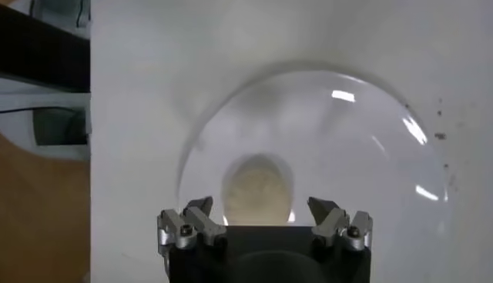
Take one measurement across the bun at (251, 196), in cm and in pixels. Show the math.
True size ~ 7.9 cm
Edge pixels: (224, 196), (290, 196)
Size in pixels = 290 - 224 = 66 px
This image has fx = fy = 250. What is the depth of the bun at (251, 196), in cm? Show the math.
Depth = focal length * true size / size in pixels = 250 * 7.9 / 66 = 29.9 cm
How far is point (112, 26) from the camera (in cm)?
31.8
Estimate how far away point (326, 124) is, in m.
0.309
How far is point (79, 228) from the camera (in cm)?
102.5
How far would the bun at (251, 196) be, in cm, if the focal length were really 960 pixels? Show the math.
Depth = focal length * true size / size in pixels = 960 * 7.9 / 66 = 114.9 cm
